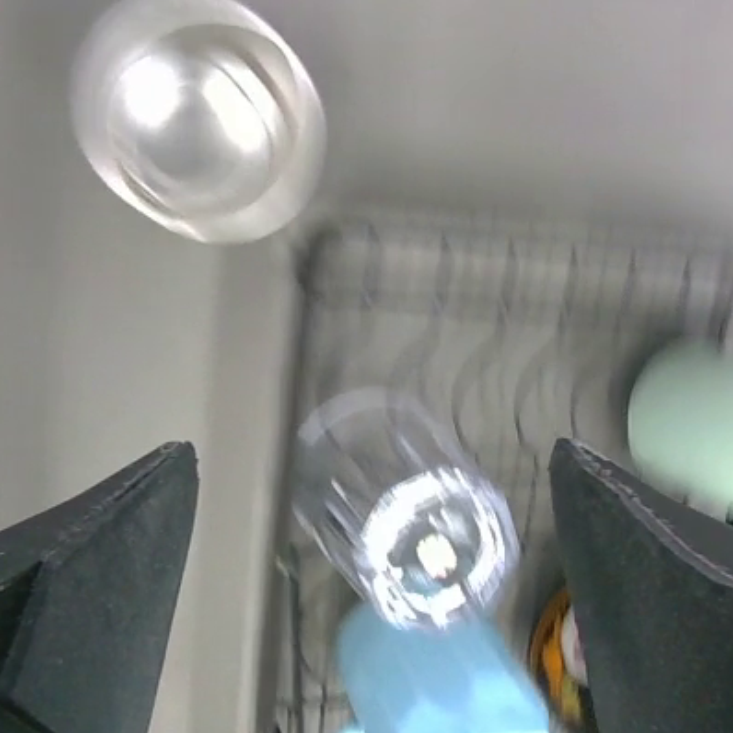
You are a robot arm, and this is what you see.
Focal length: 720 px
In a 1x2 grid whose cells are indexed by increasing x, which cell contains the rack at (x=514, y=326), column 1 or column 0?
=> column 1
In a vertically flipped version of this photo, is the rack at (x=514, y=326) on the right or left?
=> right
